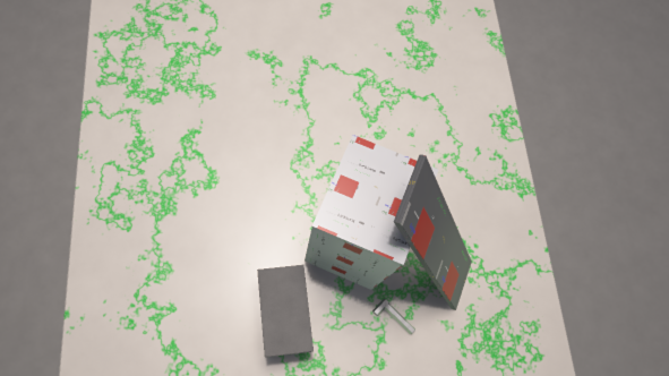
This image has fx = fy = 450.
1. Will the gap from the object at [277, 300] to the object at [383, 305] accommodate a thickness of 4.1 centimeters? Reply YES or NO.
YES
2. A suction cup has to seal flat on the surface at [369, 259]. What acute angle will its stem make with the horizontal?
0°
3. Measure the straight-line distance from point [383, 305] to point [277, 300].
13.2 centimeters
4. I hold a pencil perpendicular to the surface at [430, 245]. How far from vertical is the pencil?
58°
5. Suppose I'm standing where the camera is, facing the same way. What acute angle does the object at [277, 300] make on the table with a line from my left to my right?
82°
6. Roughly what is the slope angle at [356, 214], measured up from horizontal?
0°
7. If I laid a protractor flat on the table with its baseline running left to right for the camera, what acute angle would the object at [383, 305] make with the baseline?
44°
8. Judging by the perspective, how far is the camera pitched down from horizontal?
68°
